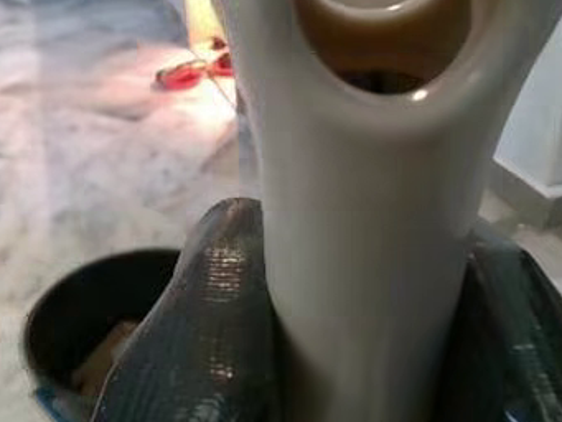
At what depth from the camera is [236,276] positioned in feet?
0.236

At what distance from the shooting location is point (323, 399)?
73 mm

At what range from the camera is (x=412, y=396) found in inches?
2.96

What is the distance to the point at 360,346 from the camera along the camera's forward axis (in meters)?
0.067

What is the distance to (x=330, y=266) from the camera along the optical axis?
0.203 feet

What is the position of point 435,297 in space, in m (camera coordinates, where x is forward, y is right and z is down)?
(0.066, 0.015, 0.008)

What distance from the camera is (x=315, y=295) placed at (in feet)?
0.212

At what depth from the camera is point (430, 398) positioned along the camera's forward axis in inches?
3.12

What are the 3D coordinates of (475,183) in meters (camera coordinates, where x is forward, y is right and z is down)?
(0.062, 0.018, -0.003)

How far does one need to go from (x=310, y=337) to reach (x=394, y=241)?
0.58 inches

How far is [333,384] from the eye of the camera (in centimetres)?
7.1

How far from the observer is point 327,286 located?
0.207 feet

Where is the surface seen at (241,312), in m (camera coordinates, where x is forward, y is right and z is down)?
(0.068, -0.004, 0.010)
